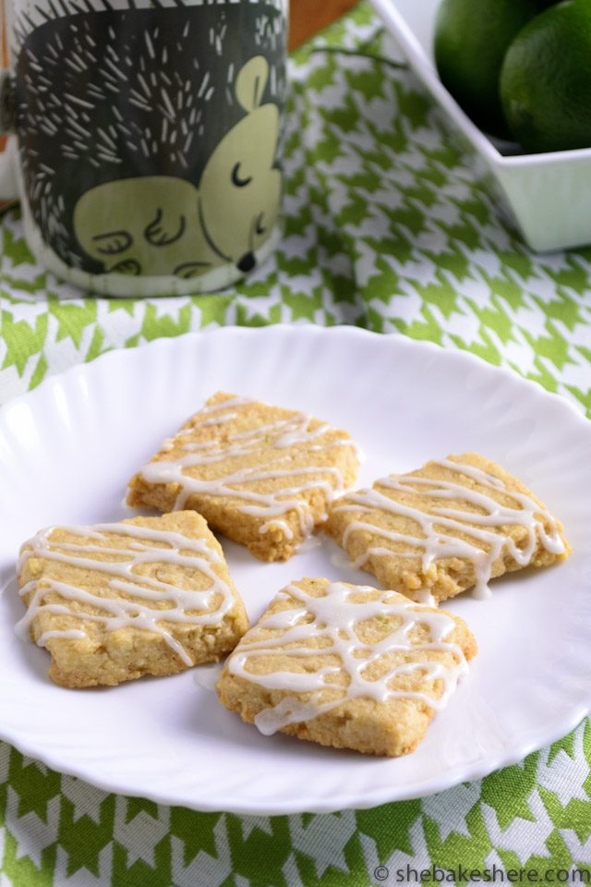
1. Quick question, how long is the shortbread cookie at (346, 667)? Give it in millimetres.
58
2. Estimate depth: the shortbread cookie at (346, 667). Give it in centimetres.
38.6
